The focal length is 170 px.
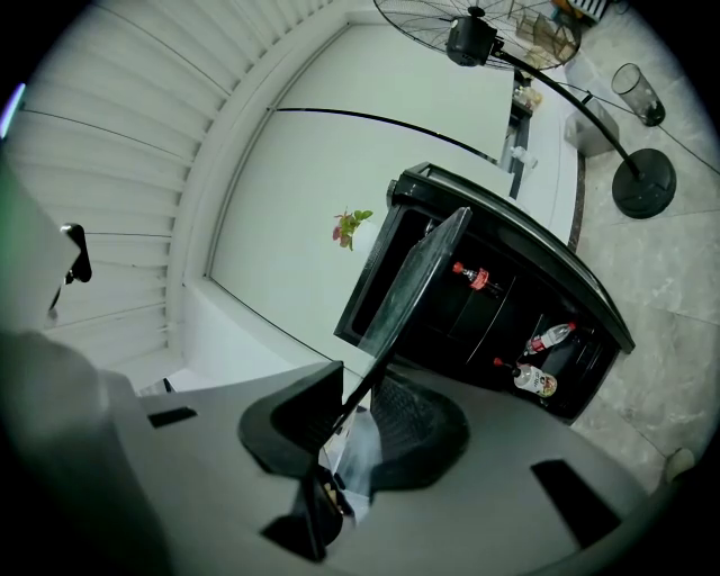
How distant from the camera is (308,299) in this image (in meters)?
1.180

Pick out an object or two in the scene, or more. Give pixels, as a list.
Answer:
- pane (410,286)

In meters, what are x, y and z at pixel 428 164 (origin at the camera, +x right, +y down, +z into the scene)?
(0.229, -0.400, 0.482)

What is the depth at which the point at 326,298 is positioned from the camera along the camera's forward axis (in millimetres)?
1144

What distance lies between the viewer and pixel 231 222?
1298 millimetres

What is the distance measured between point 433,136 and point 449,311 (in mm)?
1130

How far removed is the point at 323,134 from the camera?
3.351 feet

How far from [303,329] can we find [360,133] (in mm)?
1498

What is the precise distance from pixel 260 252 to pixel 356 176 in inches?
36.68

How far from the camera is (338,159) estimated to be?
1021mm

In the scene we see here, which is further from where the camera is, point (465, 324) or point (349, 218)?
point (465, 324)

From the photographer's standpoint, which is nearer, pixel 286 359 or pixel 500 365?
pixel 500 365

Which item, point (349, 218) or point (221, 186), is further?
point (221, 186)

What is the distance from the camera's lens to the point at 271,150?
1132mm

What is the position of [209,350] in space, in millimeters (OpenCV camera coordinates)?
(-1422, 638, 1227)

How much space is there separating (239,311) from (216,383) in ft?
2.986

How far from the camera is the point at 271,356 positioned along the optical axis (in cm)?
105.1

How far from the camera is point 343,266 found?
3.581ft
